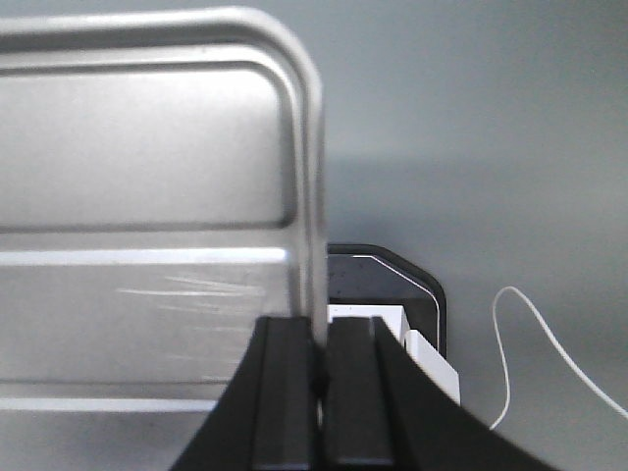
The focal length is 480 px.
how far between the point at x=244, y=417 and the point at x=545, y=406
Use meters. Digits only.
1.187
how far between the point at x=284, y=394 and the point at x=273, y=428
Use meters. Digits only.
0.008
how far between the point at x=45, y=299 and the point at x=494, y=193
Use meters. Digits only.
0.958
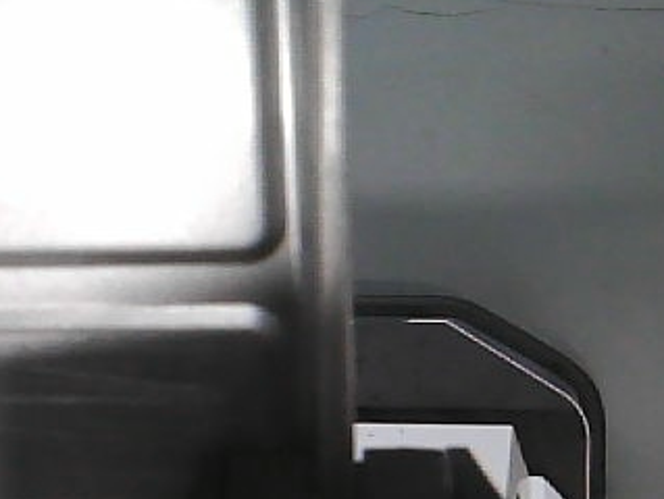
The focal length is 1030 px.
how far between the point at x=117, y=98 and the point at x=211, y=462
Use meters. Digits only.
0.043
how far between the point at x=394, y=82 and the point at x=73, y=421
Use meters. Digits only.
0.930
how far between the point at x=379, y=204 and the point at x=348, y=489
Use meters. Digits only.
0.972
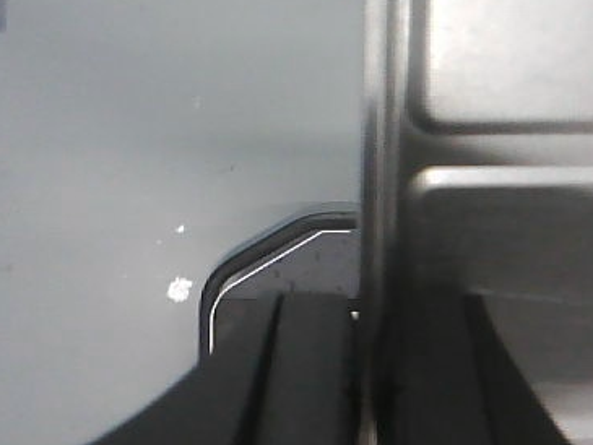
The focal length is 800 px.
how far between the point at x=587, y=312 and the point at x=506, y=30
Use meters. Digits only.
0.055
how far between the point at x=564, y=319 and the point at x=226, y=60
Use meters. Digits only.
0.824
how far between the point at x=553, y=125 and the point at x=109, y=294
Use meters. Digits only.
0.917
